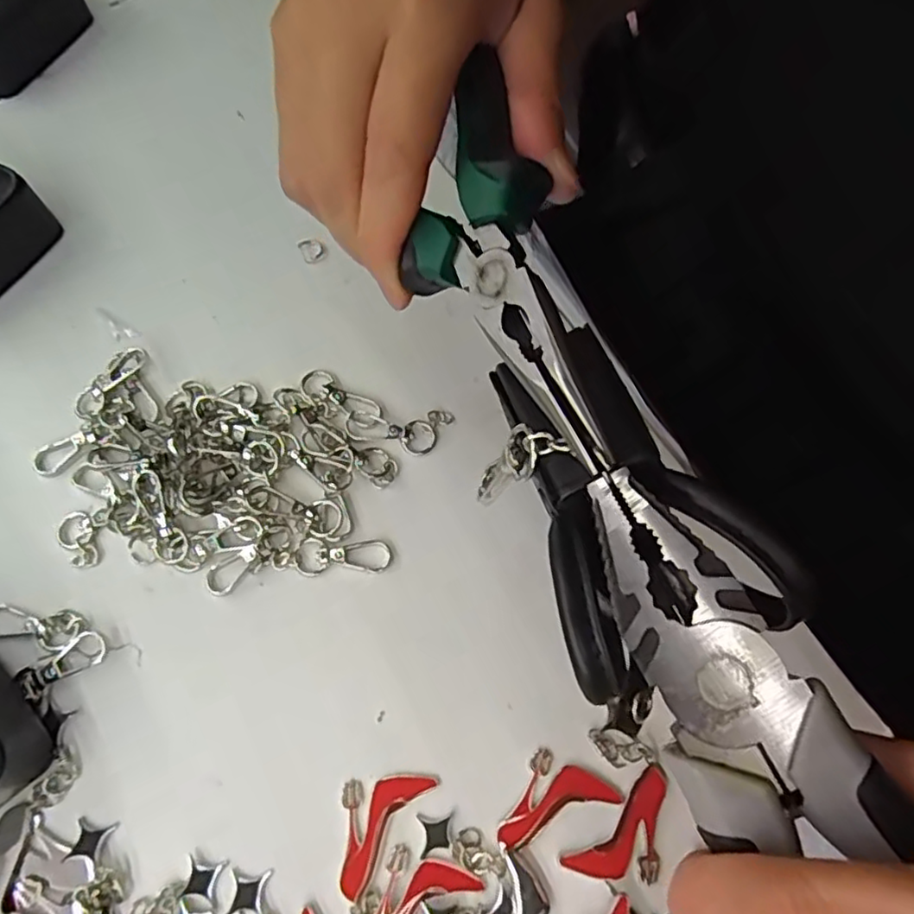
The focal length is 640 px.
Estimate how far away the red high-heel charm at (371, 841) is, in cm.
22.9
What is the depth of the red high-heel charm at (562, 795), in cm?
23.2
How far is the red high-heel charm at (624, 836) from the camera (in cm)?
22.6
